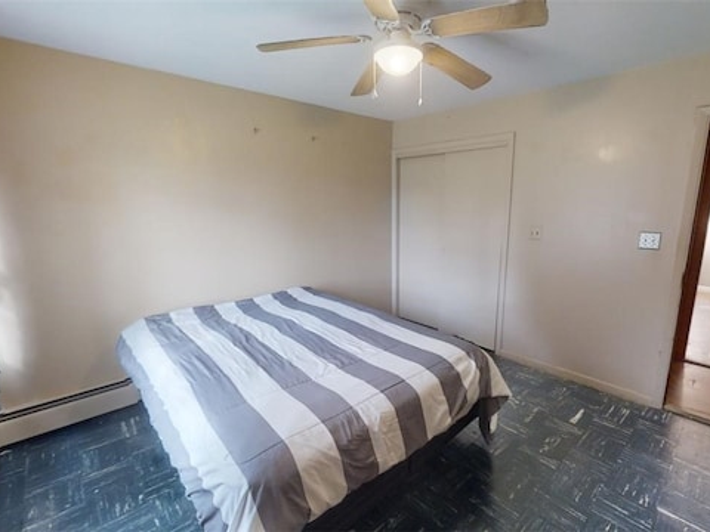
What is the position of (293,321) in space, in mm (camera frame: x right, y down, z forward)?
(-377, 355, 2328)

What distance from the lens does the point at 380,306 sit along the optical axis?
392 cm

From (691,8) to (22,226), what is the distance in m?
3.46

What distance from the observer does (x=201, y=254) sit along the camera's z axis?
2.71 m

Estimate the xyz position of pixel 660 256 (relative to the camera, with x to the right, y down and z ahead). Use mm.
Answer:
(1937, -60, 2094)

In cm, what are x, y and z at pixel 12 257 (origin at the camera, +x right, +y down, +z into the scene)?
(-185, -4, 213)

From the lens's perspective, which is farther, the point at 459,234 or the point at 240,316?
the point at 459,234

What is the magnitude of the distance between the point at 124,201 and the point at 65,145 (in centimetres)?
40

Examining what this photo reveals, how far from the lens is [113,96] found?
7.52ft

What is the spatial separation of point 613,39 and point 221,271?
2.83 metres

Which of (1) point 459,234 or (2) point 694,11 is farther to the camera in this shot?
(1) point 459,234

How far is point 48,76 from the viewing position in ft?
6.94

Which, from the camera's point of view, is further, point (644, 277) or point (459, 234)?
point (459, 234)

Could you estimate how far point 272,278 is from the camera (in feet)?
10.1

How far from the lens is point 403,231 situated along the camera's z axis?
3.80 meters

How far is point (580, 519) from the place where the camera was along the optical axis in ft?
4.87

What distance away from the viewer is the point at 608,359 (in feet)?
7.89

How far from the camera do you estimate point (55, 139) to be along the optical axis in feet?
7.13

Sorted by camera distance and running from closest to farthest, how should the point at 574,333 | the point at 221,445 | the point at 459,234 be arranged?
the point at 221,445 < the point at 574,333 < the point at 459,234

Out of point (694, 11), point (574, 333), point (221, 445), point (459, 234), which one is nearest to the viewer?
point (221, 445)

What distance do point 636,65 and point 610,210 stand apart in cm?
88

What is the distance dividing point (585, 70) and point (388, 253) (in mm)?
2327

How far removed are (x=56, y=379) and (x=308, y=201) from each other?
2.05 metres
